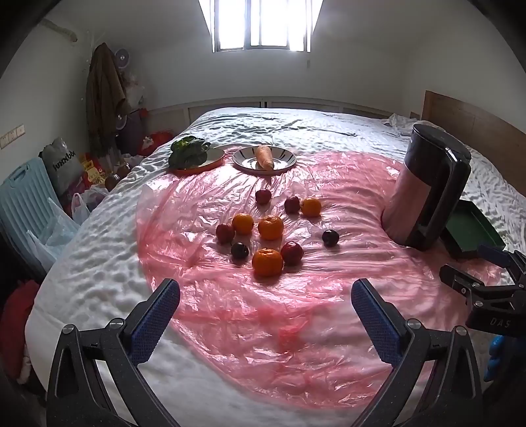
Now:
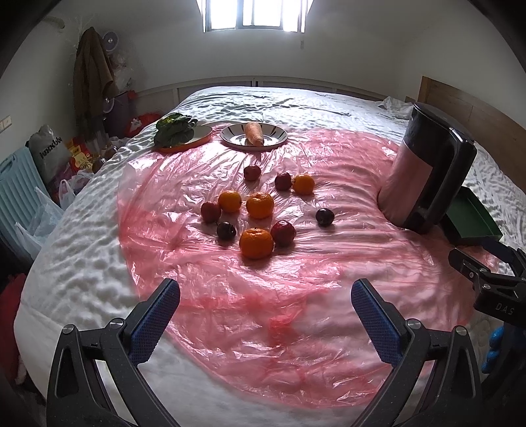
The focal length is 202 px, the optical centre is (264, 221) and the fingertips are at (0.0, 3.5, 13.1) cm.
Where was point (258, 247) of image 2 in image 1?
[269, 266]
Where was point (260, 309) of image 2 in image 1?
[271, 320]
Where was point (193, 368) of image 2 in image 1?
[209, 371]
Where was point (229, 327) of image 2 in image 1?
[242, 336]
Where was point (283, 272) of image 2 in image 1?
[291, 288]
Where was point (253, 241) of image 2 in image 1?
[265, 260]
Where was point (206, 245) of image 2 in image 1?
[221, 263]
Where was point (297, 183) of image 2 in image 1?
[305, 206]
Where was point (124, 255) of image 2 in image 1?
[143, 270]
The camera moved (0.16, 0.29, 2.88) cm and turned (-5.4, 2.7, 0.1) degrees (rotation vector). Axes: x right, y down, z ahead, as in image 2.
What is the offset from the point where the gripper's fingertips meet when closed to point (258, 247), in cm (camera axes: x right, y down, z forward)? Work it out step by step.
Match in image 1: (269, 266)
Lens distortion: small
With the camera's turn undone = (269, 266) rotated by (5.4, -2.7, -0.1) degrees = (260, 246)
Shift in x = 260 - 258 = 2 px, too small to triangulate
Depth: about 25.9 cm
Right of the camera = (x - centre x) * depth / focal length = (258 - 264) * 25.9 / 202 = -0.8 cm
Down from the camera = (y - centre y) * depth / focal length = (247 - 221) * 25.9 / 202 = 3.3 cm
From the fingertips = (right, down, depth) - fingertips = (-0.8, 3.3, 25.9) - (0.0, 3.5, 13.1) = (-0.8, -0.2, 12.8) cm
Between the fingers? no
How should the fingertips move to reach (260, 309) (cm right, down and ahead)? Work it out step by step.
Match in image 1: (271, 320)
Lens distortion: too large to triangulate
Depth: about 19.5 cm
Right of the camera: about -0.4 cm
Down from the camera: about 9.1 cm
From the fingertips = (right, down, depth) - fingertips = (-0.4, 9.1, 19.5) - (0.0, 3.5, 13.1) = (-0.4, 5.6, 6.4) cm
Between the fingers? no
